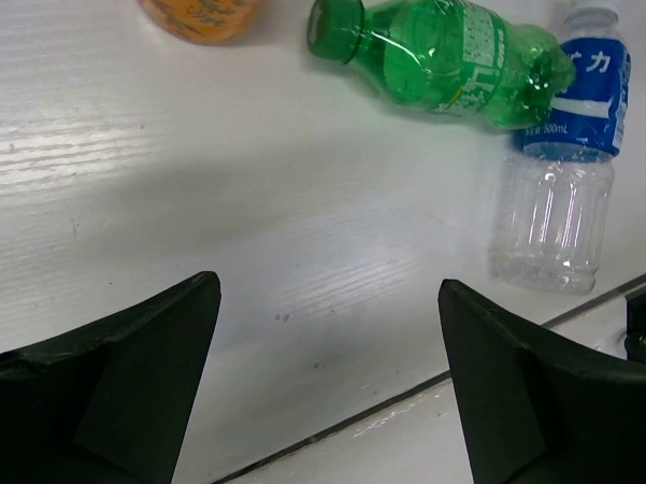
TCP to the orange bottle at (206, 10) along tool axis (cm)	9.6
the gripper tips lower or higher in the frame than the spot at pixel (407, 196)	lower
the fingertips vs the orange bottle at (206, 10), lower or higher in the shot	lower
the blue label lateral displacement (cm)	15.7 right
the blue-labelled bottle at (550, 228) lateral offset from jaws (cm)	15.0 right
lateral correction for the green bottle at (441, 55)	right
